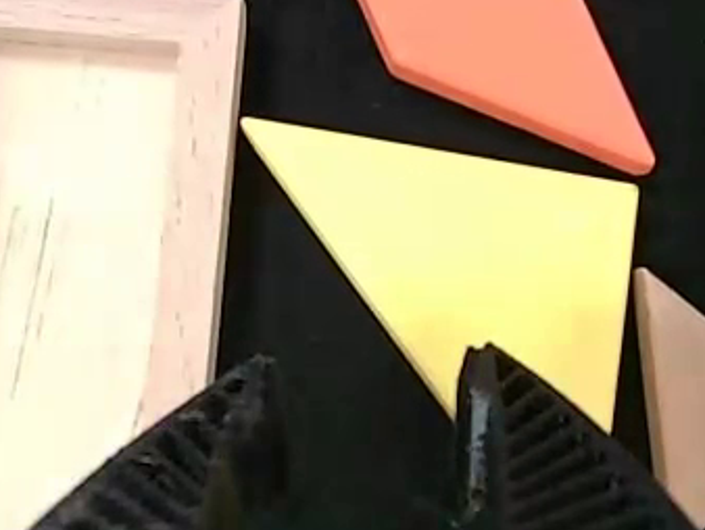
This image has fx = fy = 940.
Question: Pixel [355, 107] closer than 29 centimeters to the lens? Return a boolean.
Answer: True

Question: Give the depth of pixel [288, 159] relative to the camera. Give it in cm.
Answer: 16.3 centimeters.

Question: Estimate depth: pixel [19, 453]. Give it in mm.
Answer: Estimated at 160 millimeters.

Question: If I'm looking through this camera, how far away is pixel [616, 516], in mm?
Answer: Depth: 100 millimeters.

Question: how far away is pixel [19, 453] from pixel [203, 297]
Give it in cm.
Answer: That's roughly 4.0 centimeters.

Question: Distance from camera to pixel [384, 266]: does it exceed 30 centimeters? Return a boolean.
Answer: False

